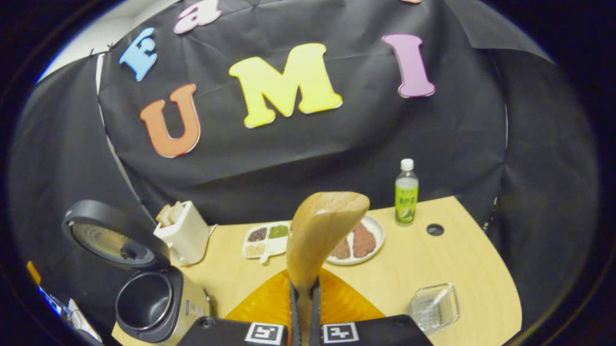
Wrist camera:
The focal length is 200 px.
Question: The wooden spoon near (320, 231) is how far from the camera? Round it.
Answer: 0.09 m.

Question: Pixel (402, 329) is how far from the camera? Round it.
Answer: 0.05 m.

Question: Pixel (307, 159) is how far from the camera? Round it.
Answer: 0.76 m.

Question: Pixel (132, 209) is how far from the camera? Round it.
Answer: 0.74 m.

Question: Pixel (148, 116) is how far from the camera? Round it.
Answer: 0.69 m.

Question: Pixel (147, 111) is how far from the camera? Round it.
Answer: 0.68 m.

